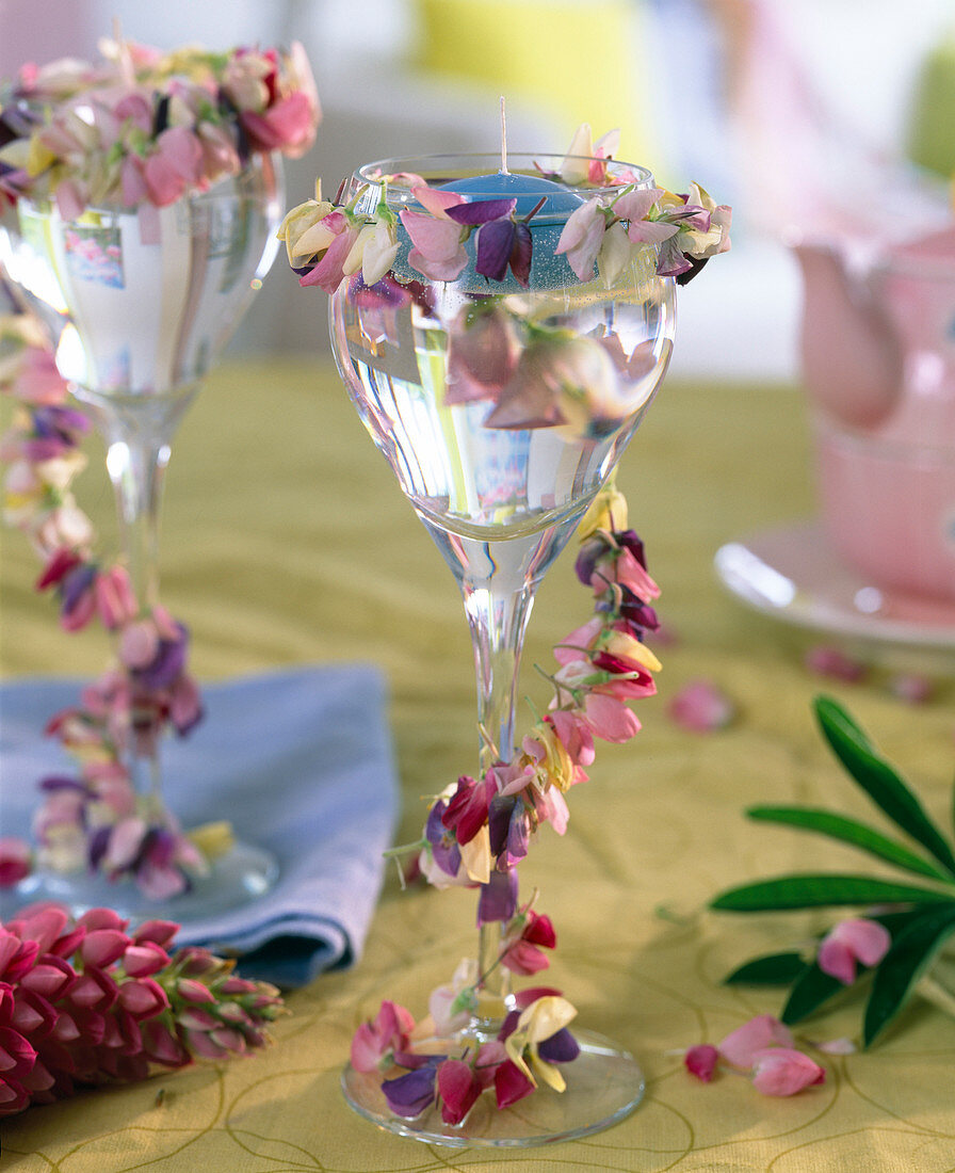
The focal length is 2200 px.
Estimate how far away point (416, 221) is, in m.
0.432
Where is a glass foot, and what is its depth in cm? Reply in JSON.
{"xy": [531, 1114], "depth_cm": 48.9}
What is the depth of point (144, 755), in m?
0.633
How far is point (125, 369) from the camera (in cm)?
58.2
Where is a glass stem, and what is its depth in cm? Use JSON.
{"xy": [497, 727], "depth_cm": 50.1}
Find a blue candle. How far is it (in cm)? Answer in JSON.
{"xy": [538, 226], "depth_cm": 43.7}
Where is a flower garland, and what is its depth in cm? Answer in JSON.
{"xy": [502, 842], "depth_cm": 47.6}
